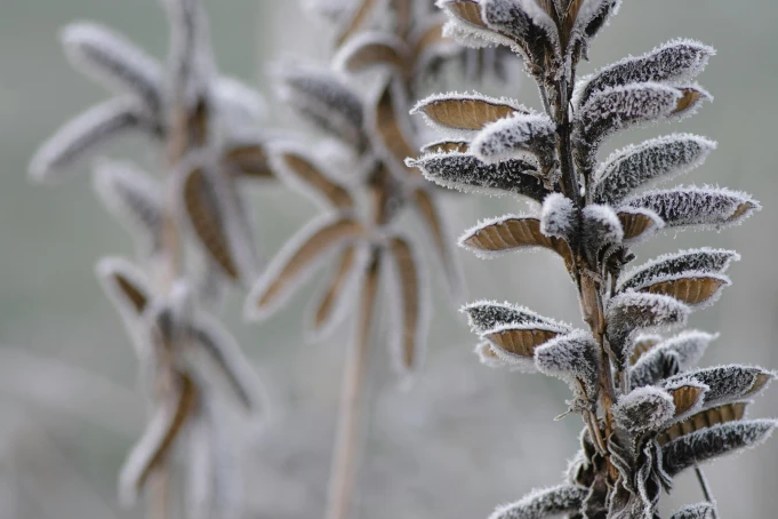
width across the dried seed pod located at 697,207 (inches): 0.4
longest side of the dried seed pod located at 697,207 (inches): 1.4
